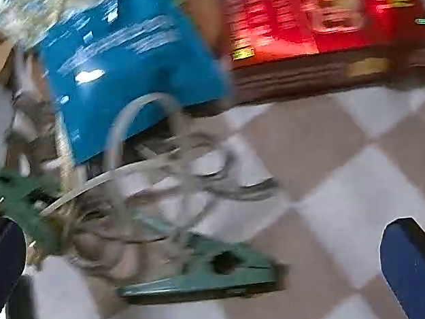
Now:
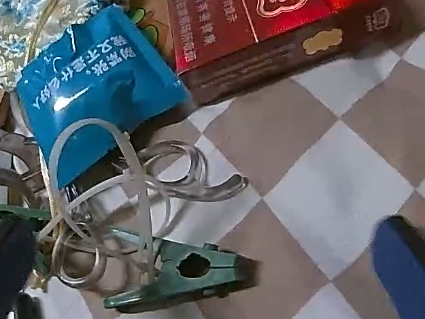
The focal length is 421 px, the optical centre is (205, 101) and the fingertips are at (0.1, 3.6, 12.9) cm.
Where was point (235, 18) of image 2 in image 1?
[291, 27]
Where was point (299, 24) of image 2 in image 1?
[354, 46]
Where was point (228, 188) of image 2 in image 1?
[261, 190]
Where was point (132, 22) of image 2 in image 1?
[176, 7]
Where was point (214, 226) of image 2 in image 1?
[244, 225]
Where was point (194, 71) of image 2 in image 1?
[241, 69]
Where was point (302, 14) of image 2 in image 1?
[357, 38]
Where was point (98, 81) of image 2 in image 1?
[138, 58]
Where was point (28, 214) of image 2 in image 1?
[32, 184]
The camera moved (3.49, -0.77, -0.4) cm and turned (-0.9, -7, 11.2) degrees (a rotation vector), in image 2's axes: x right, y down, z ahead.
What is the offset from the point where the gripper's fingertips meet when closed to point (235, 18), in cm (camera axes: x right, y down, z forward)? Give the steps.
In image 1: (291, 27)
Lens distortion: small
Corrected for the turn = (291, 27) rotated by (0.9, 7, -11.2) degrees = (329, -3)
Disparity in x = 329 - 235 = 94 px
Pixels from centre = 329 - 205 = 124 px
Depth = (focal length × move right - pixels from centre × move ahead) / disparity = (421 × 3.49 - 124 × (-0.4)) / 94 = (1469.29 - (-49.6)) / 94 = 1518.89 / 94 = 16.2 cm
Right of the camera = (x - centre x) × depth / focal length = (235 - 205) × 16.2 / 421 = 1.2 cm
Down from the camera = (y - centre y) × depth / focal length = (18 - 101) × 16.2 / 421 = -3.2 cm
Offset = (right, down, depth) - fingertips = (1.2, -3.2, 16.2) - (0.1, 3.6, 12.9) = (1.1, -6.8, 3.3) cm
Between the fingers? no
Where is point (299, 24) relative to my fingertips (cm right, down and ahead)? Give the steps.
In image 1: (354, 46)
Lens distortion: small
Corrected for the turn = (354, 46) rotated by (0.9, 7, -11.2) degrees = (400, 2)
Disparity in x = 400 - 299 = 101 px
Pixels from centre = 400 - 205 = 195 px
Depth = (focal length × move right - pixels from centre × move ahead) / disparity = (421 × 3.49 - 195 × (-0.4)) / 101 = (1469.29 - (-78)) / 101 = 1547.29 / 101 = 15.3 cm
Right of the camera = (x - centre x) × depth / focal length = (299 - 205) × 15.3 / 421 = 3.4 cm
Down from the camera = (y - centre y) × depth / focal length = (24 - 101) × 15.3 / 421 = -2.8 cm
Offset = (right, down, depth) - fingertips = (3.4, -2.8, 15.3) - (0.1, 3.6, 12.9) = (3.3, -6.4, 2.4) cm
Between the fingers? no
